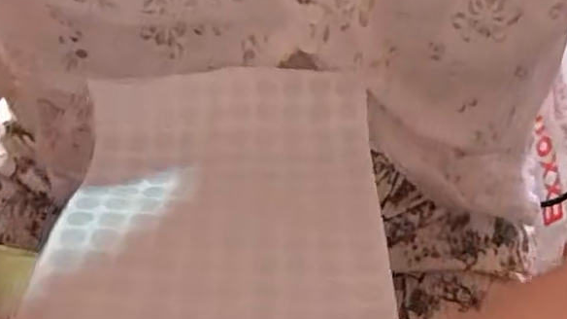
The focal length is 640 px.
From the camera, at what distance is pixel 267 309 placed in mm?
215

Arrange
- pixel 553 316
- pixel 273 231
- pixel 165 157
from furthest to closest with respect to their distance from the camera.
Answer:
pixel 165 157 → pixel 273 231 → pixel 553 316

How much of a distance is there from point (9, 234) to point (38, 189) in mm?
45

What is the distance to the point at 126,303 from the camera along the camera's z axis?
21.4cm

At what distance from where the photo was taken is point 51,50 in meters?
0.320

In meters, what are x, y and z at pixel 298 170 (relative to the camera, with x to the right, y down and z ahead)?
(0.007, 0.005, 0.281)

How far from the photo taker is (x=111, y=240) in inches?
9.34

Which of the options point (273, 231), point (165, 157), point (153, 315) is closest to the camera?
point (153, 315)

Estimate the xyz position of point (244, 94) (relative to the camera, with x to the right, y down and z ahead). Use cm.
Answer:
(-1.8, -2.9, 29.6)

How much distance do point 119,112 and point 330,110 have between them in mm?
97

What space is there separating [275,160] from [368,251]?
2.85 inches

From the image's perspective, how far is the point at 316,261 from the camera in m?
0.233

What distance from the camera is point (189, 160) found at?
0.941 feet

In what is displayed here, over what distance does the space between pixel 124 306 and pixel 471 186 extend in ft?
0.828

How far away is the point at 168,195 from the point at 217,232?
37mm

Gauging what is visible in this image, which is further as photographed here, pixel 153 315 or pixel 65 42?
pixel 65 42

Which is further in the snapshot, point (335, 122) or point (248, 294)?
point (335, 122)

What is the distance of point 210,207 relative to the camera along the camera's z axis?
0.843ft

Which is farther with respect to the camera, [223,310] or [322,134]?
[322,134]

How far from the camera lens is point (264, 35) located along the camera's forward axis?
275 millimetres

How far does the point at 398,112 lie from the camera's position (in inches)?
12.58

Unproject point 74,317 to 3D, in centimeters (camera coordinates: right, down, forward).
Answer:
(-6.8, 5.1, 20.5)

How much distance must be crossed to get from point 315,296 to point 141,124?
12.6 cm
